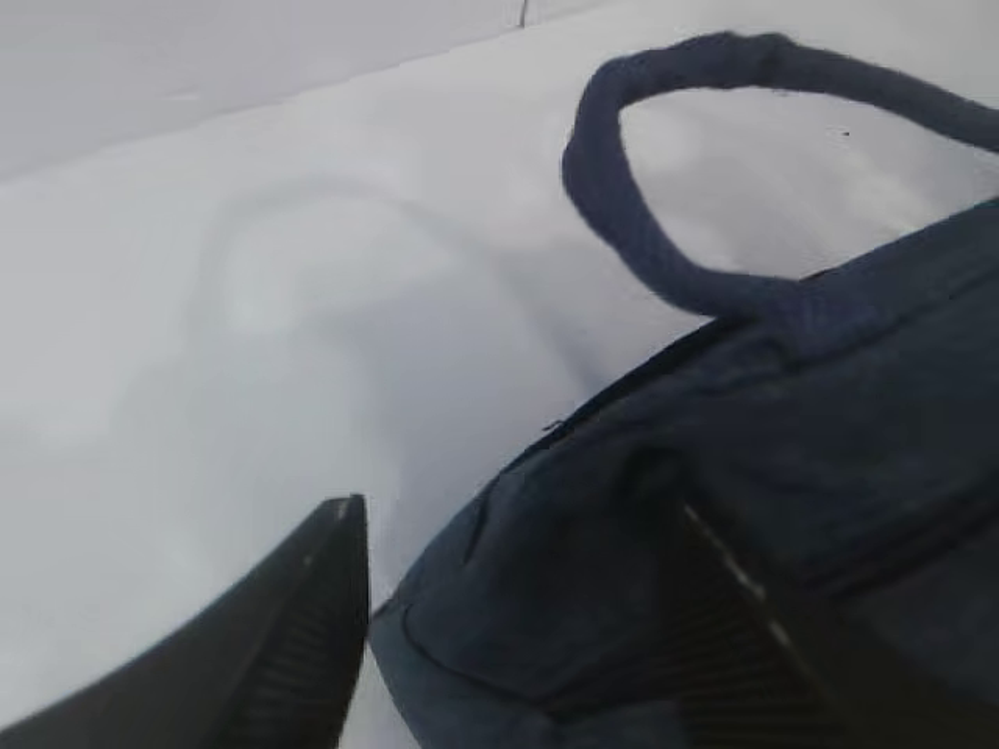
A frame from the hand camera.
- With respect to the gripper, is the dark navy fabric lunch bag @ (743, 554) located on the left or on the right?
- Confirmed: right.
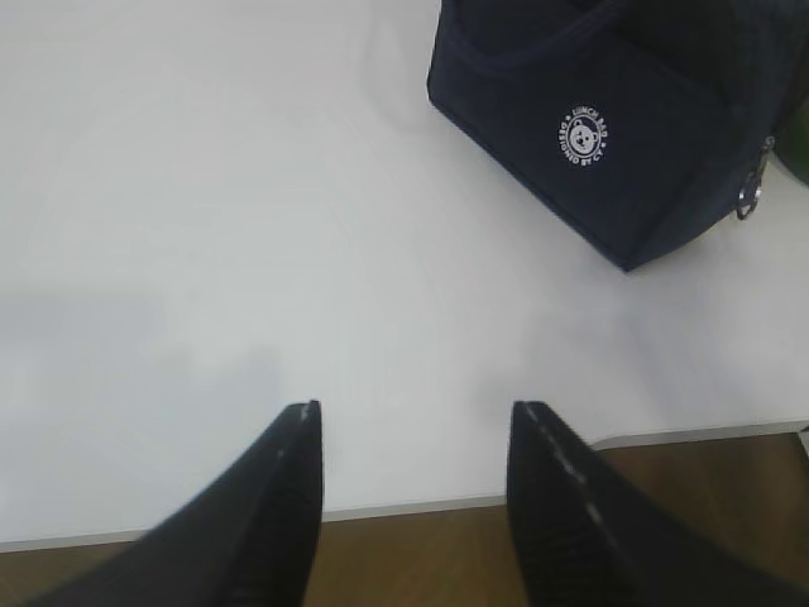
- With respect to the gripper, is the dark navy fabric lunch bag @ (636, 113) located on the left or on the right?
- Confirmed: right.
